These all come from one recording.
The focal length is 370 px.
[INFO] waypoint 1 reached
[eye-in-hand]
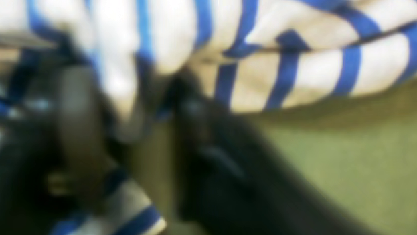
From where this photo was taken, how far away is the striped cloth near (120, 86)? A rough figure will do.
~9 cm

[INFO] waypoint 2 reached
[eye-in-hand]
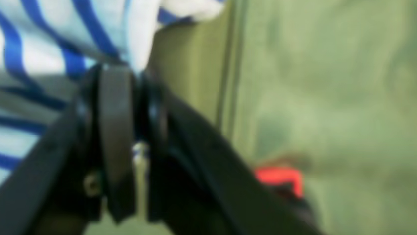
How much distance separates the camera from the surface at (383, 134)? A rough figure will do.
~22 cm

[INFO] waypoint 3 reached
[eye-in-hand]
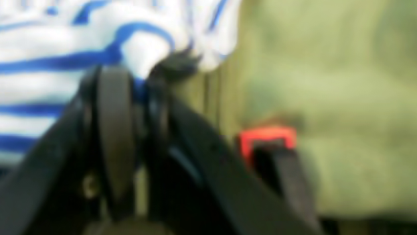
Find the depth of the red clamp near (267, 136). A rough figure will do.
~21 cm

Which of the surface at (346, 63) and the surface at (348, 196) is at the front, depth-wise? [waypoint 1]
the surface at (346, 63)

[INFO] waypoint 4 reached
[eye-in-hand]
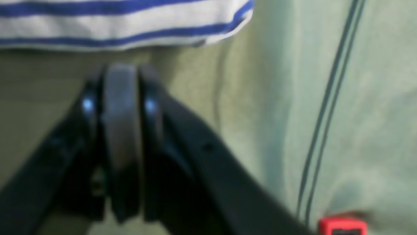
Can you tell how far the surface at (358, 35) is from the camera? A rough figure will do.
~25 cm

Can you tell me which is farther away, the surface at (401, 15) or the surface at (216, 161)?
the surface at (401, 15)

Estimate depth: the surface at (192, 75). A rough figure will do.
~20 cm

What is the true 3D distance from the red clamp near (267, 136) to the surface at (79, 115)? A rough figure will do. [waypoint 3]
~13 cm

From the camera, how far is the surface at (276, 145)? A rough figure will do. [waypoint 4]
~23 cm

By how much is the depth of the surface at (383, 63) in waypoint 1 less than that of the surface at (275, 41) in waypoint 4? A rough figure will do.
11 cm

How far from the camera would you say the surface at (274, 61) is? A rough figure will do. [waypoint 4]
~23 cm

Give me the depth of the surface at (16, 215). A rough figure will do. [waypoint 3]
~6 cm

